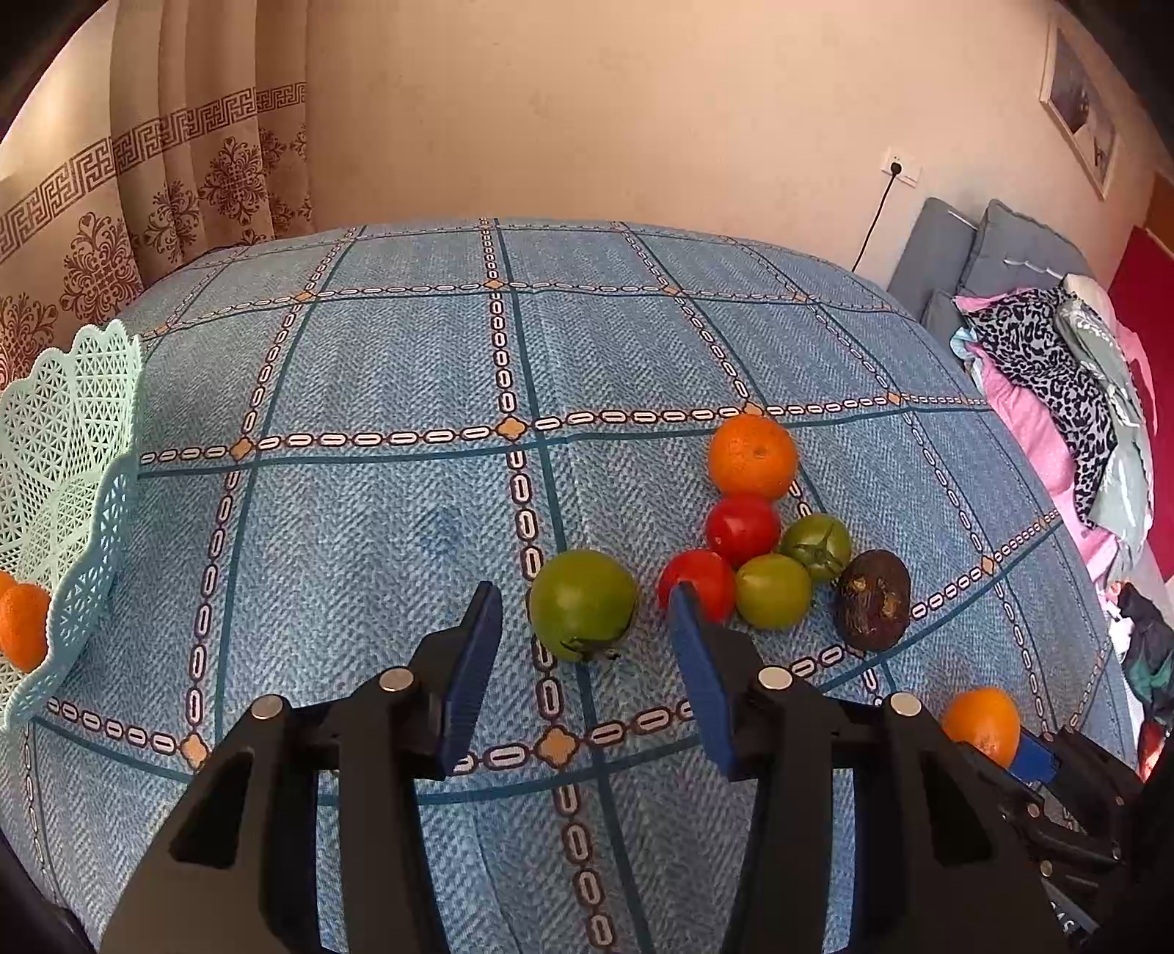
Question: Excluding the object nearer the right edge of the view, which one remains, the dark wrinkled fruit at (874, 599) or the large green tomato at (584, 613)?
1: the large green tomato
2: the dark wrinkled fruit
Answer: 1

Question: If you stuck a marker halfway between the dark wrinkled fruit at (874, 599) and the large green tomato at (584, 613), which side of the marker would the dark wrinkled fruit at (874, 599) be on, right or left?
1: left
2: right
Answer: 2

